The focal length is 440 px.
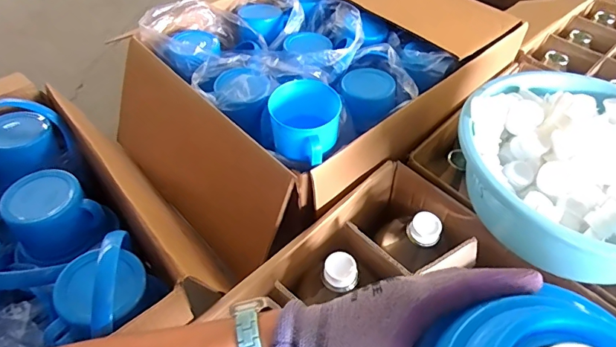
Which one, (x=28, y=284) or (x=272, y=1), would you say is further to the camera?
(x=272, y=1)

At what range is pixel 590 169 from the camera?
1.989ft

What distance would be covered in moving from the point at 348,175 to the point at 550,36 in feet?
2.460

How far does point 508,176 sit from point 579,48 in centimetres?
65.8

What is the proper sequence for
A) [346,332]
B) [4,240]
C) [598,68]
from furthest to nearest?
[598,68] → [4,240] → [346,332]

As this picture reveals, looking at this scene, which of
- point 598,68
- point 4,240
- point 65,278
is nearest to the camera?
point 65,278

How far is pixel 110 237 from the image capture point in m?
0.568

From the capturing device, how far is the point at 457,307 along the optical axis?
0.951 ft

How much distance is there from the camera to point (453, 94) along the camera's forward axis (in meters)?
0.843

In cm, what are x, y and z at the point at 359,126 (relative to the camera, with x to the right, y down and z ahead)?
(9.6, -8.6, 80.1)

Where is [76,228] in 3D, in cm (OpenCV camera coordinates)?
(-34.5, 8.2, 67.5)

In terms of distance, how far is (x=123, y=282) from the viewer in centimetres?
53.8

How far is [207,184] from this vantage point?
3.502 ft

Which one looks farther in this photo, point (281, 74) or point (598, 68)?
point (598, 68)

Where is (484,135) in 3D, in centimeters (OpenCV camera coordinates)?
(26.4, -5.7, 64.4)

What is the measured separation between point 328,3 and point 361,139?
46.4 centimetres

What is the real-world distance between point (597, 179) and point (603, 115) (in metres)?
0.124

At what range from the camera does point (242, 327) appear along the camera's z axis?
306 mm

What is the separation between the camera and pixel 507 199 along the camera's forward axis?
22.20 inches

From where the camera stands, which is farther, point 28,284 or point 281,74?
point 281,74

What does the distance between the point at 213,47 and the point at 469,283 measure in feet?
2.369

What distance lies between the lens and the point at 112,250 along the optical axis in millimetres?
551

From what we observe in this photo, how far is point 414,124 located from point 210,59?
1.330 ft
